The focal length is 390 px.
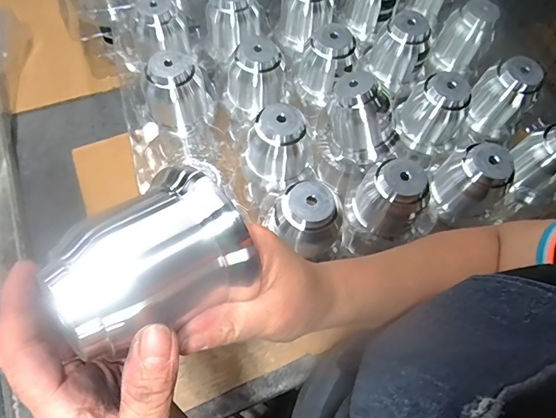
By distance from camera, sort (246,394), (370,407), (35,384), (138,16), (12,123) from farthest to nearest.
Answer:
(12,123) → (138,16) → (246,394) → (370,407) → (35,384)

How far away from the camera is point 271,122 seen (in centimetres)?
43.4

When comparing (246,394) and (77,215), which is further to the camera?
(77,215)

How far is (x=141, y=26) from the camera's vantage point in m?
0.524

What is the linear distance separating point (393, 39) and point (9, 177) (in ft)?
1.865

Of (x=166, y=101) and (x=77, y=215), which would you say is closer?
(x=166, y=101)

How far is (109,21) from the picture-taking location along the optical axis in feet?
2.065

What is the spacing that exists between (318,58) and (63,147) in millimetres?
402

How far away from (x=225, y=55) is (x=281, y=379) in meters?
0.455

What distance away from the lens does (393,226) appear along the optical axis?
1.464ft

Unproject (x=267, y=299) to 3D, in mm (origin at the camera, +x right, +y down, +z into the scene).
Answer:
(-5, 48, 205)

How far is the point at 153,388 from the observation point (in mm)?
155

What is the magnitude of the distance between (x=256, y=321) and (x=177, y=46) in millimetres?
476

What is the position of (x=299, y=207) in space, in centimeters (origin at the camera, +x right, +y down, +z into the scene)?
(2.2, -0.1, 39.0)

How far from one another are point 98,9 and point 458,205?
1.960ft

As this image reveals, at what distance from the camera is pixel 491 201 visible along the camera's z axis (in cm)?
46.1

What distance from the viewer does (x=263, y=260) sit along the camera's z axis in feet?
0.688

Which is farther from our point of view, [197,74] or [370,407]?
[197,74]

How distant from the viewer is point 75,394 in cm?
17.6

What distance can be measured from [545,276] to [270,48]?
39.9 cm

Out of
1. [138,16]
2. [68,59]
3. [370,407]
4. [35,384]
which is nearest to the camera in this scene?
[35,384]

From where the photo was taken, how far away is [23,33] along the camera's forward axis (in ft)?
2.258

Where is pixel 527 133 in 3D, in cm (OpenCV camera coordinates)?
(33.4, -10.1, 52.4)
